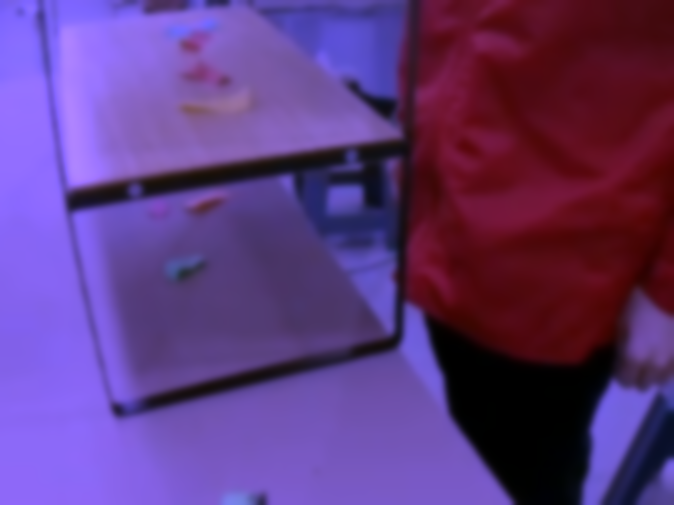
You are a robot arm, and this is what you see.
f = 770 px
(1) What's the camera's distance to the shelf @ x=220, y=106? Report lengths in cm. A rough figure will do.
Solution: 52 cm.
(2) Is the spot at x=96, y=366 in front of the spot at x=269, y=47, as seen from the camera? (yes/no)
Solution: Yes.
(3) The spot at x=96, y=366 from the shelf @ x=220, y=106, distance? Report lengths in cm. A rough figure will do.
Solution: 21 cm.
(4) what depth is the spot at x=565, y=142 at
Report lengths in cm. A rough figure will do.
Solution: 52 cm.
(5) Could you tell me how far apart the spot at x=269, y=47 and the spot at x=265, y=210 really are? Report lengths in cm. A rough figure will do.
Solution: 17 cm.
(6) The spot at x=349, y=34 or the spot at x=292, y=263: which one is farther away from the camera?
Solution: The spot at x=349, y=34.
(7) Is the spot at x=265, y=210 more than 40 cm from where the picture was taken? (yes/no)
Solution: Yes.
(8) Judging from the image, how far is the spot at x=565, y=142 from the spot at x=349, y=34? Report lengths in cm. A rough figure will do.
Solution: 193 cm.
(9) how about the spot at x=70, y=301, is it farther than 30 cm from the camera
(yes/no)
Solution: Yes.
